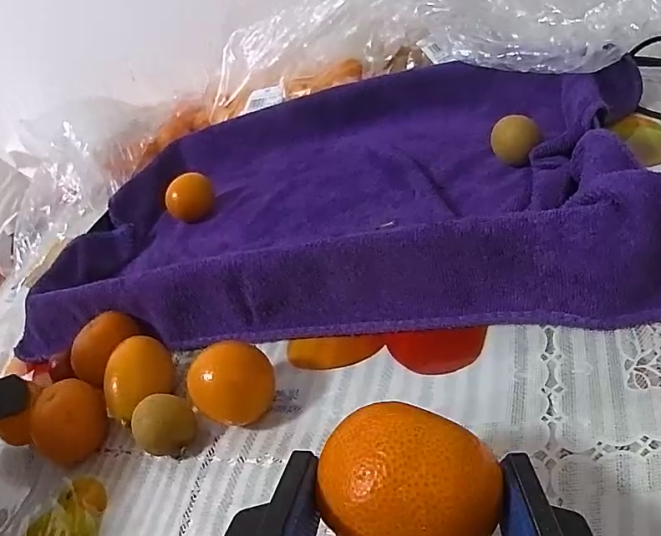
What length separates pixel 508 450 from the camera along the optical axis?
13.6 centimetres

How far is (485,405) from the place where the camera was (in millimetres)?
153

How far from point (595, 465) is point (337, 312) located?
113 mm

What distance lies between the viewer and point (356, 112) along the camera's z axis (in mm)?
365

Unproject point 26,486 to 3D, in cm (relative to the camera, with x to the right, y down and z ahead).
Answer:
(-16.0, 10.2, 21.2)

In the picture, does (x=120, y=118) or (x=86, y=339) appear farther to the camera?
(x=120, y=118)

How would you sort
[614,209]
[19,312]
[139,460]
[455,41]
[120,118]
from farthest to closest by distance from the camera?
[120,118]
[19,312]
[455,41]
[139,460]
[614,209]

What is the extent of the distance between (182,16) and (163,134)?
0.164 meters

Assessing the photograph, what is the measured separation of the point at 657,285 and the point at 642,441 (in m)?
0.055

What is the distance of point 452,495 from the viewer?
0.092 m

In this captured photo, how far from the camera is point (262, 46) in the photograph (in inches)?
18.95

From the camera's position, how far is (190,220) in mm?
347

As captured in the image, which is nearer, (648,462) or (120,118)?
(648,462)

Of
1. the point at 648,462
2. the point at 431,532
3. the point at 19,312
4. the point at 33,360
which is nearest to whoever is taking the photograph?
the point at 431,532

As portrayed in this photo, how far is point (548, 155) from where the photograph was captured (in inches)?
8.82

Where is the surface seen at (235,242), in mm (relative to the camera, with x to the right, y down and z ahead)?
(-56, -16, 300)

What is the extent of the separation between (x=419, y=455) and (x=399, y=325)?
3.82 inches

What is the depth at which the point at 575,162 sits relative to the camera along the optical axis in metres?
0.198

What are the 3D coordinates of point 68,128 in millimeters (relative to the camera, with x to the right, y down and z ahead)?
(-252, -138, 434)

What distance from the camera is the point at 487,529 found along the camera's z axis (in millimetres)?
94

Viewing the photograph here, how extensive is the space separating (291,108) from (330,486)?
1.097 feet

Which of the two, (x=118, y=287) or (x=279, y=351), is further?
(x=118, y=287)

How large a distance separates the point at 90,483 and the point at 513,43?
34.3 centimetres
